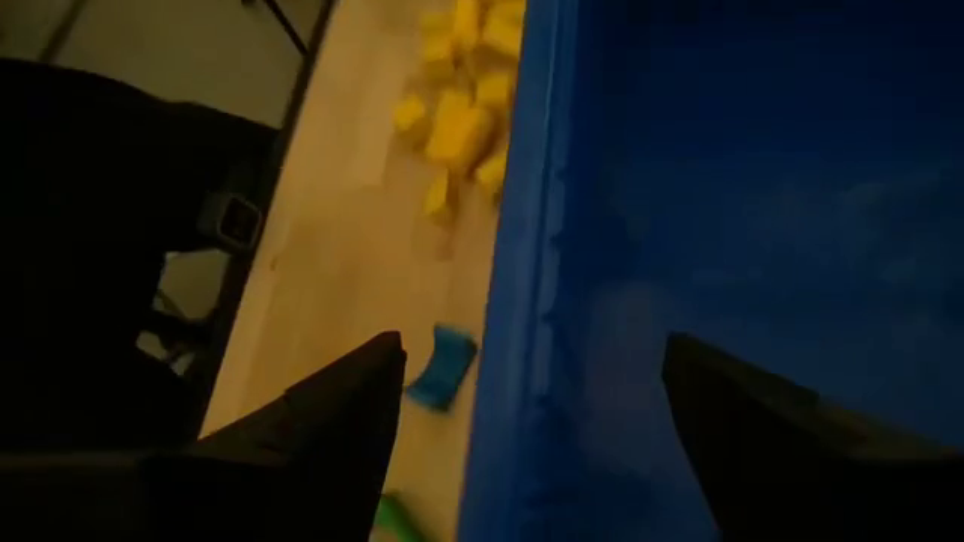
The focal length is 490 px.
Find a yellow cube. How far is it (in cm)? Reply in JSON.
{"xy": [413, 125], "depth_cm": 45.9}
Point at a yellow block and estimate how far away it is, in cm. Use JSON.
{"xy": [503, 30], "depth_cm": 48.5}
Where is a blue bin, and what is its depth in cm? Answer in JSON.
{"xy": [734, 200], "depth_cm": 38.5}
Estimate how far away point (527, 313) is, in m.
0.17
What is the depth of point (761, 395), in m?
0.07
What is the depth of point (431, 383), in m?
0.37
